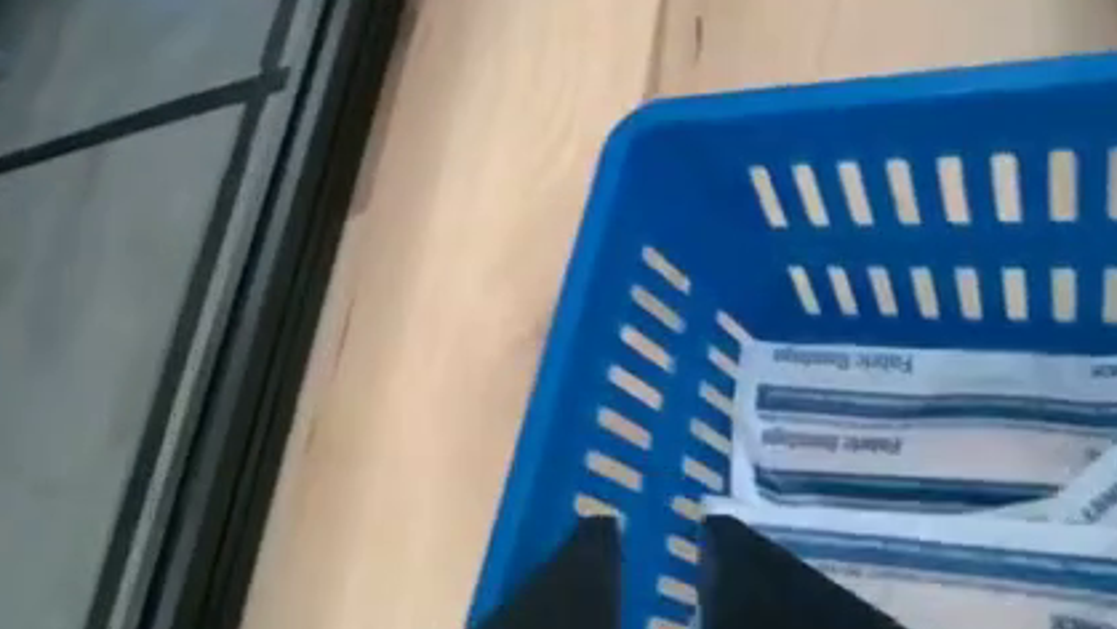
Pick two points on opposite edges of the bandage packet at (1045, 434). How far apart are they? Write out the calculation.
Actual size ≈ 2.3 cm
Edges: (1042, 498), (1051, 354)
Size in the image = √((1051 - 1042)² + (498 - 354)²) = 144 px
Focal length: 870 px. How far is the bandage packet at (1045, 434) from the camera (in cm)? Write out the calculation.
Distance = focal length · actual size / size in the image = 870 · 2.3 / 144 = 13.9 cm
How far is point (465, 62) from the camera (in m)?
0.249
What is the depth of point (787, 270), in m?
0.142
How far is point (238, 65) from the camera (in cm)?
202.0
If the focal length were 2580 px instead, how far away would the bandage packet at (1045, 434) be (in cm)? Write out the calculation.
Distance = focal length · actual size / size in the image = 2580 · 2.3 / 144 = 41.2 cm
